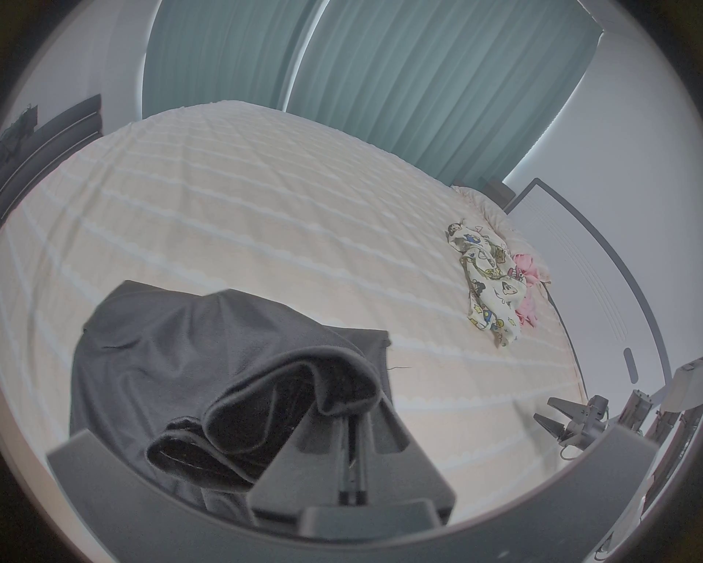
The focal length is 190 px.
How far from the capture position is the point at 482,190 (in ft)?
4.384

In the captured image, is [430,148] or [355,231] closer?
[355,231]

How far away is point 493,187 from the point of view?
1.218 m

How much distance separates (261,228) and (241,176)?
16.3cm

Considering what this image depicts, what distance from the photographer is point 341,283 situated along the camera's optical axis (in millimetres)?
256

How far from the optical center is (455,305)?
33.3 centimetres

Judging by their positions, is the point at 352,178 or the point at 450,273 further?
the point at 352,178

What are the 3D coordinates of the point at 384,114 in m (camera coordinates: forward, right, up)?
(1.021, 0.226, 1.140)

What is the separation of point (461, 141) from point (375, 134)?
25.75 inches

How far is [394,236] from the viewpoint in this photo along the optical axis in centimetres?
38.1

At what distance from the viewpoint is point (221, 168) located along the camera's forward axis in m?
0.304

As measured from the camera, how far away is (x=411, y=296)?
0.975ft

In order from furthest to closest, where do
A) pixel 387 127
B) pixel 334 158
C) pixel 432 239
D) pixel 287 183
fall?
pixel 387 127 → pixel 334 158 → pixel 432 239 → pixel 287 183

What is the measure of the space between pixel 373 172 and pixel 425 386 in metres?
0.635

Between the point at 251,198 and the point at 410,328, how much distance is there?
331 mm

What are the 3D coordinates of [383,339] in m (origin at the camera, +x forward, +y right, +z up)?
(0.227, 0.040, -0.071)

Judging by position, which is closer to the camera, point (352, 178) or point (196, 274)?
point (196, 274)

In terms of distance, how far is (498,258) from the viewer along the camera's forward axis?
42.4 centimetres

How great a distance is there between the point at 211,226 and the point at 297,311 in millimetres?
175

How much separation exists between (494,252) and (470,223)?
0.441 feet

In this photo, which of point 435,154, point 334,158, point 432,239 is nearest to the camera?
point 432,239

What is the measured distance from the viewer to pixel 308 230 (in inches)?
11.48

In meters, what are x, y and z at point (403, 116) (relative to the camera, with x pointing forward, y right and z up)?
(1.016, 0.360, 1.130)
